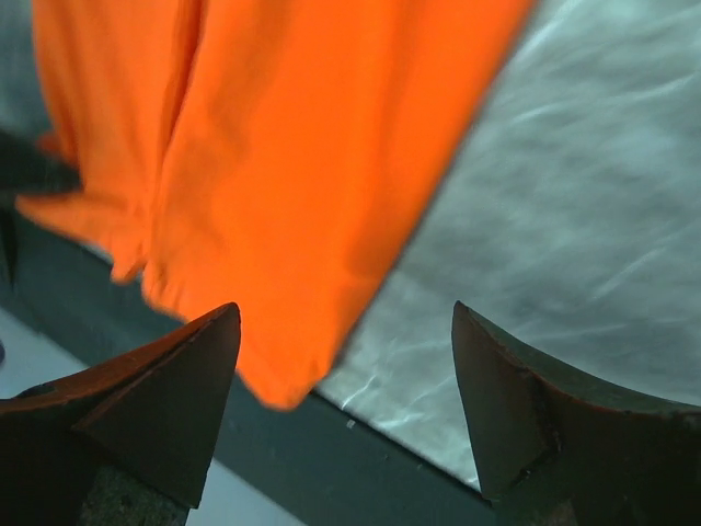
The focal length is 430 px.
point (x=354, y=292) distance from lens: 19.2 cm.
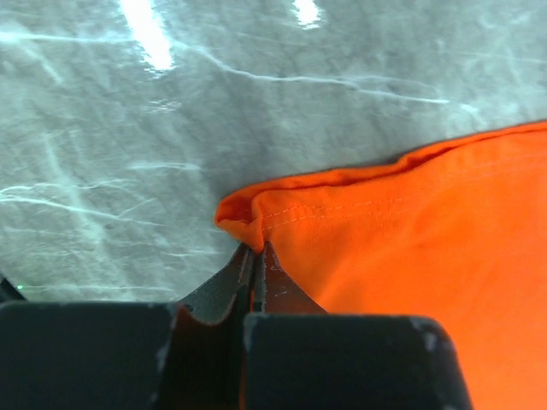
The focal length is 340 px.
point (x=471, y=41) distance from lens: 11.7 cm.
